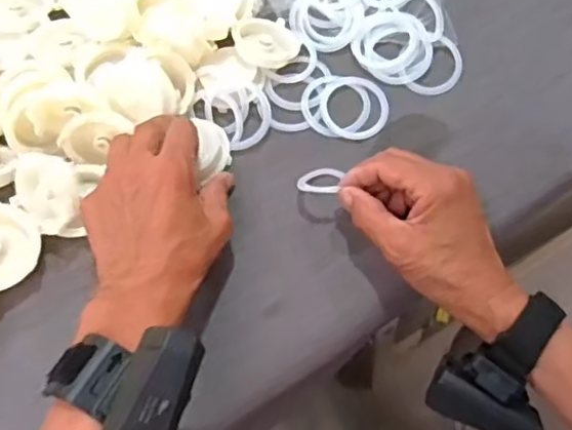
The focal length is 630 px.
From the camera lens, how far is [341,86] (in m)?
0.521

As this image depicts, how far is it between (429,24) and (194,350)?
0.343 metres

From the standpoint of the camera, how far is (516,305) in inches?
15.64

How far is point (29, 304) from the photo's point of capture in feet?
1.569

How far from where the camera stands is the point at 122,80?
52.1cm

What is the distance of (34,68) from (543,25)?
0.439 metres

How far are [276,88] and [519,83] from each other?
206mm

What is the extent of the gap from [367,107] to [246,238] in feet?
0.481

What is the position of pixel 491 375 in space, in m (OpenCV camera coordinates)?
(0.129, 0.096, 0.396)

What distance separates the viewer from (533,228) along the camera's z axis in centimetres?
120.4

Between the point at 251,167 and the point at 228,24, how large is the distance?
0.413ft

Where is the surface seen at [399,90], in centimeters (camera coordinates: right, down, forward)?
(9.8, -10.7, 51.5)

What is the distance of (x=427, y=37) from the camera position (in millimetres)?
522

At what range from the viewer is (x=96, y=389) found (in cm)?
36.2

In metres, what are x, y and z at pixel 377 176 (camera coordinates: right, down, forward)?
(0.065, -0.029, 0.429)

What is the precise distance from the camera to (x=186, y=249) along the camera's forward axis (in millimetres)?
407

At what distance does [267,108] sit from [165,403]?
25.4 cm

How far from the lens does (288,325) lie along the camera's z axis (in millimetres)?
445
